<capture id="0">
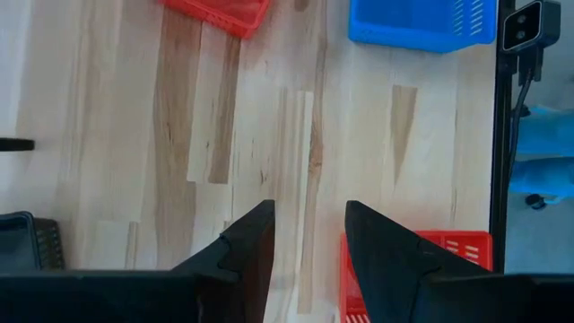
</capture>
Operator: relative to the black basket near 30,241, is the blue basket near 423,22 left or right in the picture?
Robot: right
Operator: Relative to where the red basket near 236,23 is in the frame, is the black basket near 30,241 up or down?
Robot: down
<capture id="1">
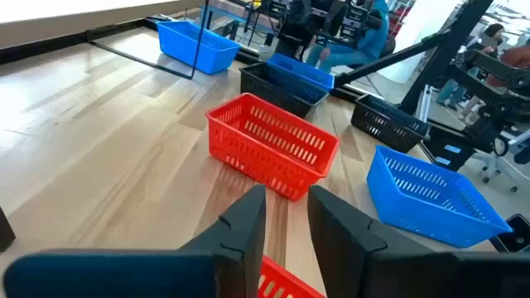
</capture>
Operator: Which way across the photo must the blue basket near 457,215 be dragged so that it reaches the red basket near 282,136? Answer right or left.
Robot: left
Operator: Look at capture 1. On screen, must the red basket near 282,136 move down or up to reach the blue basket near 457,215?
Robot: down
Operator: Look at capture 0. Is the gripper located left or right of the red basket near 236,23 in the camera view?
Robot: right
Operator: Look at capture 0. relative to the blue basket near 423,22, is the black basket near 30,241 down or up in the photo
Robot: down
